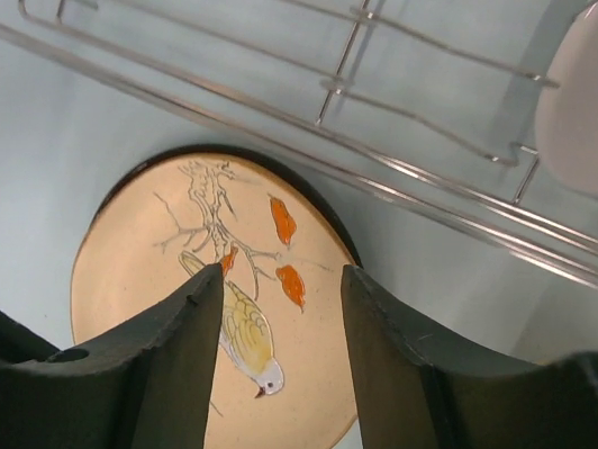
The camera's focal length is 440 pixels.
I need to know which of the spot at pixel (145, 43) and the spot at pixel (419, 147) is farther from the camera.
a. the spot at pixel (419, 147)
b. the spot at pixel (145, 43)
b. the spot at pixel (145, 43)
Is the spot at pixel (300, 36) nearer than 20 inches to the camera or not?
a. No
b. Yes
b. Yes
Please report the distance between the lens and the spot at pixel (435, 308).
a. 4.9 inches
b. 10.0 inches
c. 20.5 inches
b. 10.0 inches
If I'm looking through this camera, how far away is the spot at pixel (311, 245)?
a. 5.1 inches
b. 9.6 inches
b. 9.6 inches
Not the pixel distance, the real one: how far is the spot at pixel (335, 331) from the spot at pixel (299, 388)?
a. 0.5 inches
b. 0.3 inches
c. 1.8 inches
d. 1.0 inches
c. 1.8 inches
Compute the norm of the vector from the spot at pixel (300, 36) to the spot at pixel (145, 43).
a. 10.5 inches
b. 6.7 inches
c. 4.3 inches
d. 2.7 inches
c. 4.3 inches
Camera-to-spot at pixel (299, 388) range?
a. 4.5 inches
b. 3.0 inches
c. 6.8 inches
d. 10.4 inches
d. 10.4 inches
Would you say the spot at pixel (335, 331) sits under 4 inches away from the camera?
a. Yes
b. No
b. No
